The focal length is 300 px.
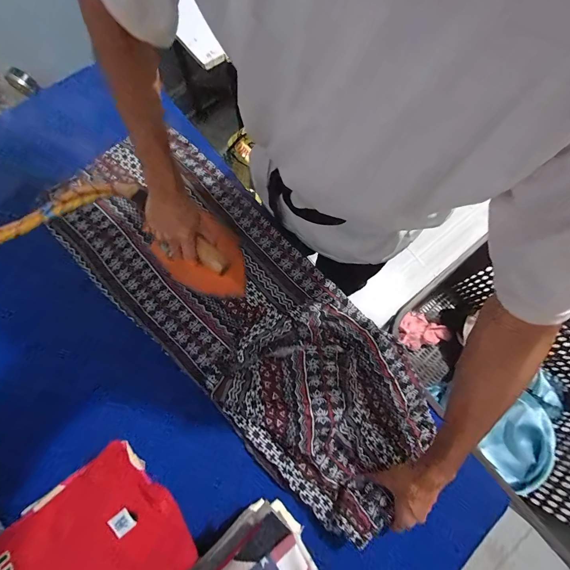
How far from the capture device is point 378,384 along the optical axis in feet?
1.688

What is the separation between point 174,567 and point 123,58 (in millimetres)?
664

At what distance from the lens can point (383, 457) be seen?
0.478m

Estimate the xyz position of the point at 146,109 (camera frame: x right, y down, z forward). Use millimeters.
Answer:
(-184, -234, 397)

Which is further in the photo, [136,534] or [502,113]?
[136,534]

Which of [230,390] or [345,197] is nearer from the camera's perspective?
[345,197]

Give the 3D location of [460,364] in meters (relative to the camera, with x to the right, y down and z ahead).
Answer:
(0.223, 0.101, 0.376)

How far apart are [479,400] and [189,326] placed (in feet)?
1.488

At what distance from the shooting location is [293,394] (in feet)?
1.543

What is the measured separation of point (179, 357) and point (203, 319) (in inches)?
3.03

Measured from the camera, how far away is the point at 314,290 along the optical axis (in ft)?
1.849

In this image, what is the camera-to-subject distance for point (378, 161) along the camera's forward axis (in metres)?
0.257

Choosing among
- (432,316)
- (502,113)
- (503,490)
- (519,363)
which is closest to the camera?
(502,113)

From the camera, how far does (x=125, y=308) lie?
55.0 centimetres

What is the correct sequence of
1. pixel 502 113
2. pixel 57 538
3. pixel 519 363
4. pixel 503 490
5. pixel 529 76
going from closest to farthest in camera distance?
pixel 529 76
pixel 502 113
pixel 519 363
pixel 57 538
pixel 503 490

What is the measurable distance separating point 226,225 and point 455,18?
0.489 meters

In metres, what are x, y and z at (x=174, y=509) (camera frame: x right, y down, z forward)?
(-0.163, 0.329, 0.436)

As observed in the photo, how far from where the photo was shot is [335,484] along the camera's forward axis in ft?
1.553

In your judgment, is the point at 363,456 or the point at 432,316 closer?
the point at 363,456

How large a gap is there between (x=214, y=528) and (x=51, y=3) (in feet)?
4.300

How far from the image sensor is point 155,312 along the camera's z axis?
548 mm

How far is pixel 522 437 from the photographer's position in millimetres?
659

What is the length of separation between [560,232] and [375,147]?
154mm
